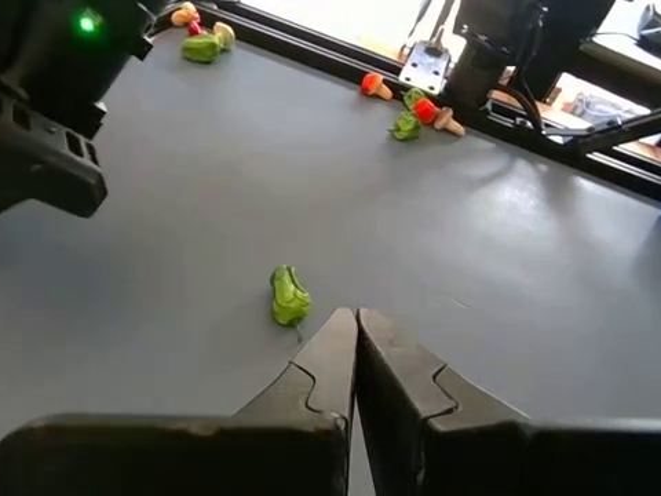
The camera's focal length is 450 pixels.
Prompt: Compute the norm of the vector from the spot at [344, 374] to the spot at [146, 364]. (Unit: inches)
Response: about 7.4 inches

Prompt: Which is closest to the camera between the spot at [146, 364] and the spot at [541, 234]?
Response: the spot at [146, 364]

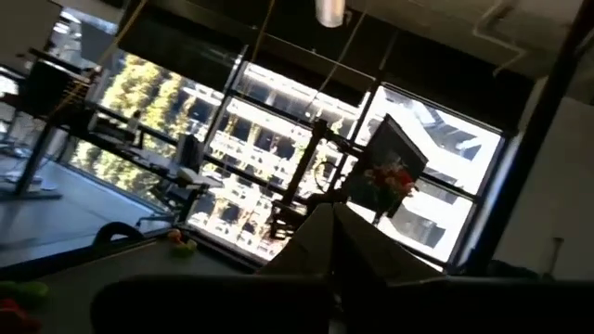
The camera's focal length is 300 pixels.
Prompt: Compute the norm of the vector from the spot at [98, 202] to the spot at [564, 136]. (Unit: inches)
Response: about 165.4 inches

Prompt: Which is closest to the camera between the spot at [564, 136] and the spot at [82, 163]?
Response: the spot at [564, 136]

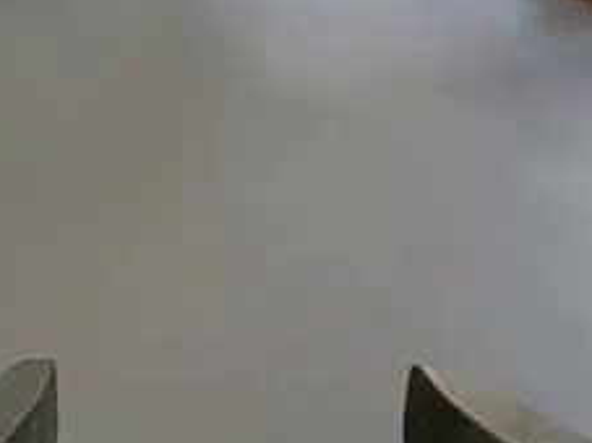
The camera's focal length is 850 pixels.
Prompt: Compute the norm of the vector from the spot at [89, 1] to the spot at [84, 358]. (Unit: inches)
Response: about 8.8 inches

Prompt: Which is closest to the camera between the spot at [269, 290] and the spot at [84, 358]?
Response: the spot at [84, 358]

